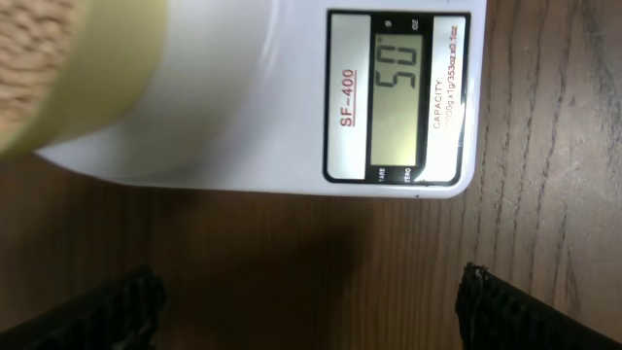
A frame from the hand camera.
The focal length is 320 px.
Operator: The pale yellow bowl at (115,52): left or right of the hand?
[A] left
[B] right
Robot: [A] left
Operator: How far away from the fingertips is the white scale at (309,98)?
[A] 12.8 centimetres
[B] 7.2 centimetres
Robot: [B] 7.2 centimetres
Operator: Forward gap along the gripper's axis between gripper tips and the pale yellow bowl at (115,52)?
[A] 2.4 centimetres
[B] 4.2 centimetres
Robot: [A] 2.4 centimetres
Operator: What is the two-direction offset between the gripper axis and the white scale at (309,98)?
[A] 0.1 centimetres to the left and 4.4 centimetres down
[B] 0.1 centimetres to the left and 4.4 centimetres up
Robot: [B] 0.1 centimetres to the left and 4.4 centimetres up
